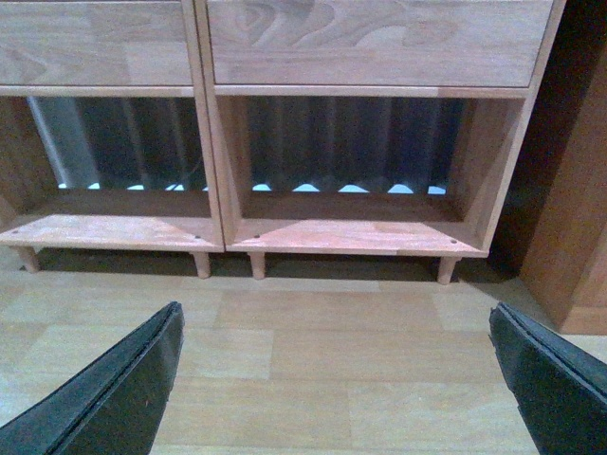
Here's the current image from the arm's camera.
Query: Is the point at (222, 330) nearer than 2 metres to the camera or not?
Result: yes
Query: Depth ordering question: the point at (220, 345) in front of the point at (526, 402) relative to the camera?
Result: no
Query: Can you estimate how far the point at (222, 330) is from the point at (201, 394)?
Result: 0.149 metres
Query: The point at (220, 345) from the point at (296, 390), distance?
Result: 0.185 metres
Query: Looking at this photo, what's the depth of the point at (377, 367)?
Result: 0.726 metres
